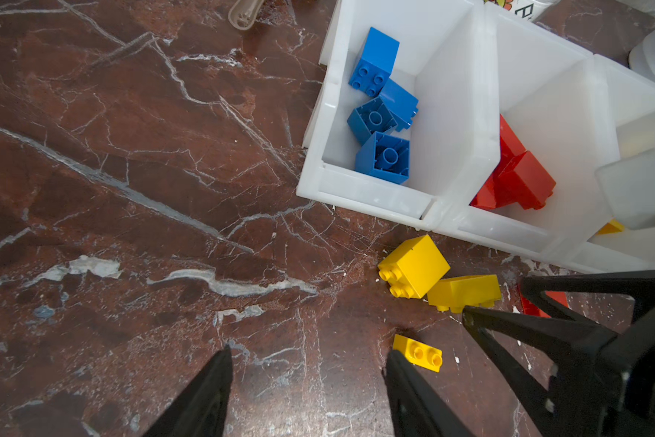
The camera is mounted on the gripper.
Which direction, left or right, would a camera pan that heads toward the small yellow lego at (454, 293)?
a) right
b) left
a
If the items were listed from top to bottom as they appear in the image, would the red lego at (523, 177) come before the small yellow lego at (454, 293)?
a) no
b) yes
b
If this image were a map with north pointing down, which of the red lego at (523, 177) or the small yellow lego at (454, 293) would lie further north?
a) the red lego
b) the small yellow lego
b
A stop to keep the small yellow lego at (454, 293) from being shoved away by the gripper should go on which side of the small yellow lego at (454, 293), left or right, in the camera's view?
a) left
b) right
b
If a right-to-left scan line sweeps across the photo, does it pass the gripper after or before the red lego at (523, 177)?
a) after
b) before
a
